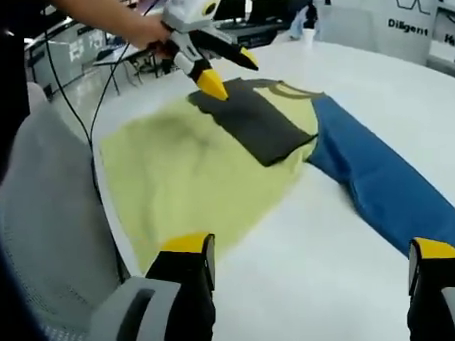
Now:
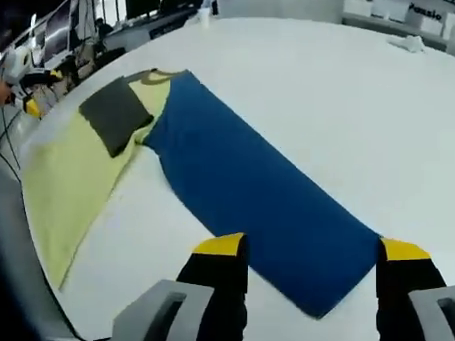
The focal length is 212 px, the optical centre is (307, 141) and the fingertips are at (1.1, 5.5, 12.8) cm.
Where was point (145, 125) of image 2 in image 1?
[307, 143]
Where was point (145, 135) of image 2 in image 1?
[309, 153]
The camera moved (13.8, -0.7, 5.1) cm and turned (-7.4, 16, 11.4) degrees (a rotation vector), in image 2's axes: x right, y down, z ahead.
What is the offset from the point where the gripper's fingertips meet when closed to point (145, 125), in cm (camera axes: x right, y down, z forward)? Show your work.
In image 1: (307, 143)
Lens distortion: too large to triangulate
Depth by eye ≈ 22.7 cm
Right of the camera ≈ -22.1 cm
Down from the camera ≈ -2.2 cm
Offset = (right, down, depth) − fingertips = (-22.1, -2.2, 22.7) − (1.1, 5.5, 12.8) = (-23.2, -7.7, 9.9) cm
Between the fingers? no
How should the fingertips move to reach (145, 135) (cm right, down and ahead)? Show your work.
In image 1: (309, 153)
Lens distortion: too large to triangulate
Depth by eye ≈ 21.9 cm
Right of the camera ≈ -21.3 cm
Down from the camera ≈ -0.8 cm
Offset = (right, down, depth) − fingertips = (-21.3, -0.8, 21.9) − (1.1, 5.5, 12.8) = (-22.4, -6.3, 9.1) cm
Between the fingers? no
